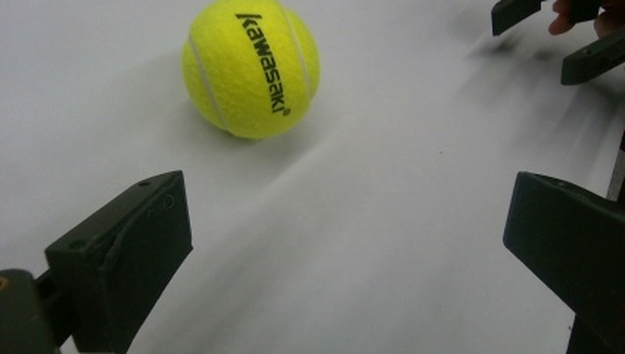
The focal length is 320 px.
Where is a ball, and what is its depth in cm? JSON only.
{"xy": [251, 55], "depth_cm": 12.6}
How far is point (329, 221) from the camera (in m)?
0.167
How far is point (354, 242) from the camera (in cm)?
16.5
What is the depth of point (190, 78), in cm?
13.9
